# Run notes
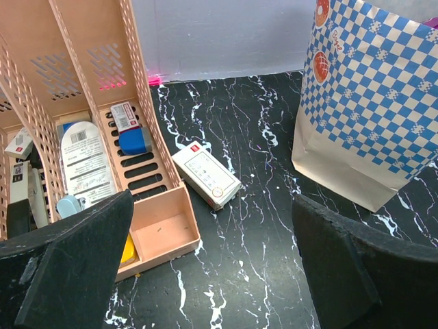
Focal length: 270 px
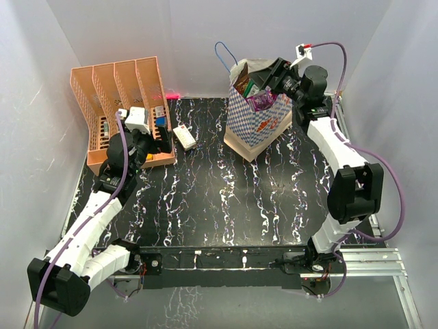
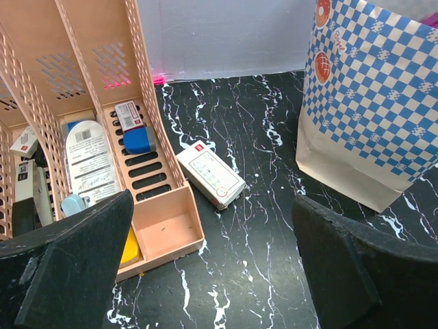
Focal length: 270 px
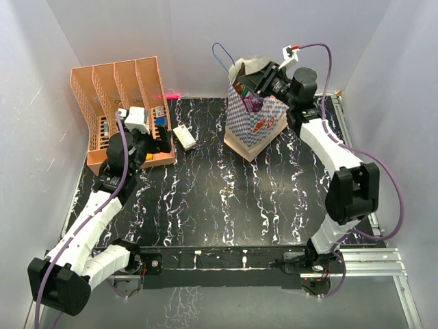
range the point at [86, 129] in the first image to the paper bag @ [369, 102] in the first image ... 16 in.
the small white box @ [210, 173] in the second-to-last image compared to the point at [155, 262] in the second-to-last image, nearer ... The point at [155, 262] in the second-to-last image.
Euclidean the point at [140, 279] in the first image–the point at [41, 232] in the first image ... 12 in.
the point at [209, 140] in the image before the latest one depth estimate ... 20 in.
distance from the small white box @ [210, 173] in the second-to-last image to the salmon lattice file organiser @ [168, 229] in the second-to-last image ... 4 in.
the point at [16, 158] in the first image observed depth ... 18 in.
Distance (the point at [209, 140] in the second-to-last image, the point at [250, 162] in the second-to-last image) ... 3 in.
